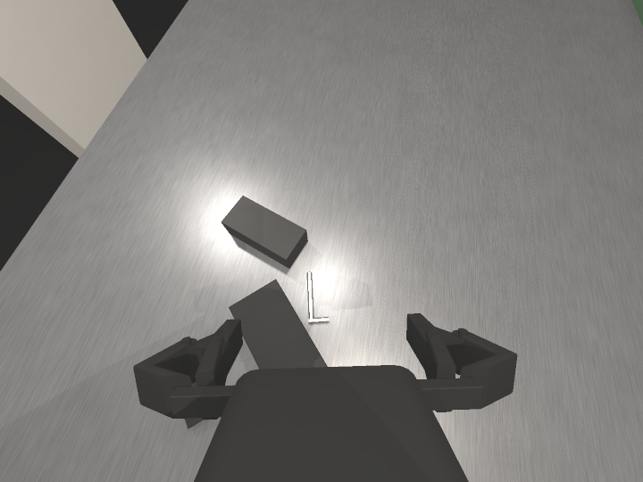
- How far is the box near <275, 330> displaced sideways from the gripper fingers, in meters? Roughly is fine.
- left 0.05 meters
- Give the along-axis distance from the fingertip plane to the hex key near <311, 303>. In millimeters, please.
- 184 millimeters
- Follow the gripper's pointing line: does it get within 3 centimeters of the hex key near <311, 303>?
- no
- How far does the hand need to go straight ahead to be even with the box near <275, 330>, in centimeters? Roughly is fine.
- 10 centimeters
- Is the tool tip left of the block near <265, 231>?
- no
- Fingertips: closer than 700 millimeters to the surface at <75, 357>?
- yes
